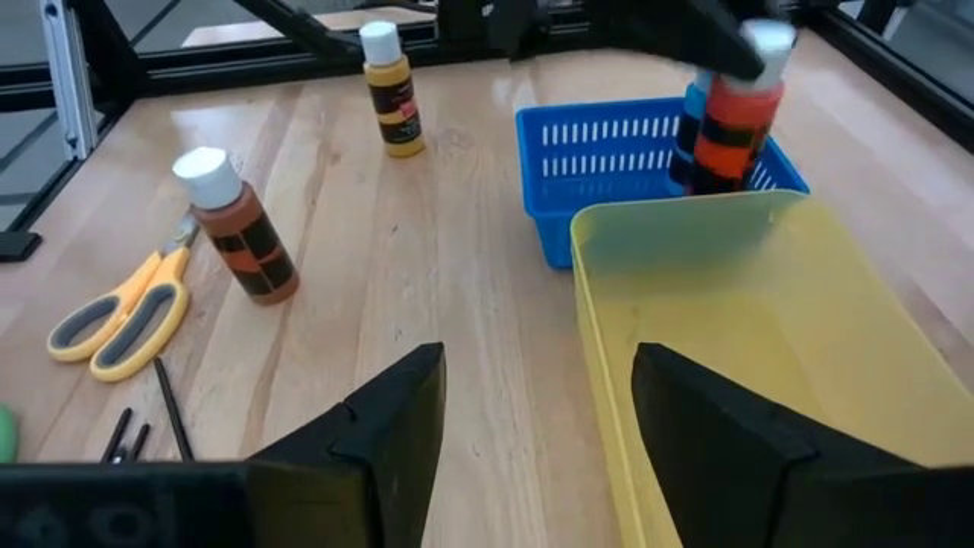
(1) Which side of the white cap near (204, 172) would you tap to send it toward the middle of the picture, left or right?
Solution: left
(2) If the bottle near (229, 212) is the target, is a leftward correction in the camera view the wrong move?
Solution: no
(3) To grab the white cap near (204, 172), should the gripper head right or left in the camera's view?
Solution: left
